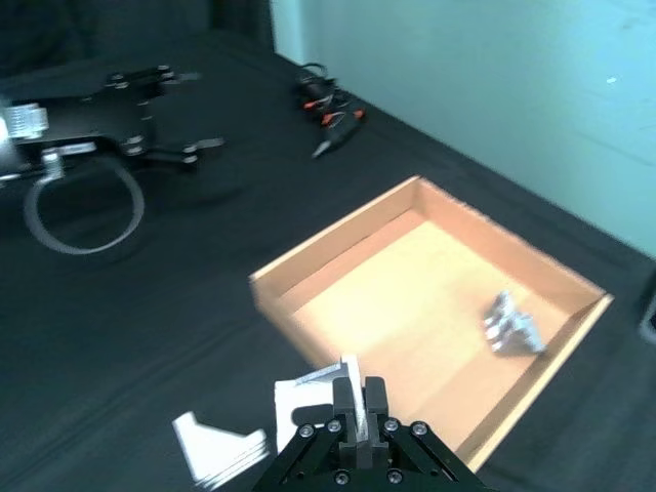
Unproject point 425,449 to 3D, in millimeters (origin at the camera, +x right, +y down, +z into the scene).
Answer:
(31, 64, 126)

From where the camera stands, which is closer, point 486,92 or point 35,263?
point 35,263

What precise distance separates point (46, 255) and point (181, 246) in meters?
0.124

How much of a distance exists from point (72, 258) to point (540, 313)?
0.427 m

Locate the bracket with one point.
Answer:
[315,394]

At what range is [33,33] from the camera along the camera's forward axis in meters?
0.684

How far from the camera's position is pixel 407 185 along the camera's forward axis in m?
0.403

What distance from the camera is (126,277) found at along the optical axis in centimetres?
36.1

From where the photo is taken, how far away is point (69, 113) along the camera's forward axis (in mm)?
314

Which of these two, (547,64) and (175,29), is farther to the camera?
(175,29)

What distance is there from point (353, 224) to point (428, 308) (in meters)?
0.100

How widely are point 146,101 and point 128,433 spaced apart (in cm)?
25.9

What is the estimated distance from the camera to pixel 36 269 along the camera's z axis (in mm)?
364

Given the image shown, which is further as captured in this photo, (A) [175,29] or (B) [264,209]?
(A) [175,29]

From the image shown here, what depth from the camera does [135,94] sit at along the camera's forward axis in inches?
13.24

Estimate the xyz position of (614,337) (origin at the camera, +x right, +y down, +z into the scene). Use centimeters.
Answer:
(24.2, 7.7, 33.7)

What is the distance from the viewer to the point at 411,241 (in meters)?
0.402

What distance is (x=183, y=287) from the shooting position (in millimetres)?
356
